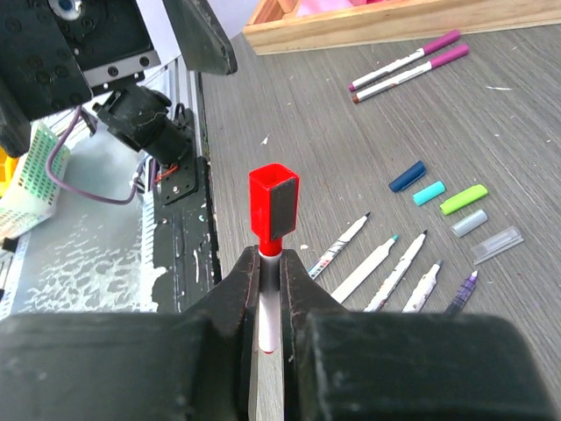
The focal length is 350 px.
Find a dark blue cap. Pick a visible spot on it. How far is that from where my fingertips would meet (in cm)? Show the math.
Where the fingertips would meet: at (270, 255), depth ≈ 14.9 cm
Dark blue cap: at (417, 170), depth ≈ 35.8 cm
Forward = object depth - fingertip depth = 35.8 - 14.9 = 20.9 cm
Right of the fingertips ≈ 15.0 cm
Down from the fingertips ≈ -6.4 cm
Straight-line distance = sqrt(forward^2 + right^2 + down^2) = sqrt(20.9^2 + 15.0^2 + (-6.4)^2) = 26.5 cm
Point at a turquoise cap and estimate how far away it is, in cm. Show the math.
Location: (435, 189)
Opposite edges: (414, 201), (443, 185)
Apparent size = sqrt((443 - 414)^2 + (201 - 185)^2) = 33 px
True size ≈ 3.2 cm
Distance from the camera = focal length * true size / apparent size = 350 * 3.2 / 33 = 33.9 cm
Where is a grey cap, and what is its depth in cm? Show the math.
Location: (470, 223)
Opposite edges: (454, 233), (485, 213)
Apparent size = sqrt((485 - 454)^2 + (233 - 213)^2) = 37 px
True size ≈ 3.1 cm
Distance from the camera = focal length * true size / apparent size = 350 * 3.1 / 37 = 29.3 cm
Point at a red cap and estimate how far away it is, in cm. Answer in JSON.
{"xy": [273, 184], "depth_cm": 10.7}
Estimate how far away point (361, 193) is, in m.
0.390
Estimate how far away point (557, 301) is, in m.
0.263
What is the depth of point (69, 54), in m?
0.188
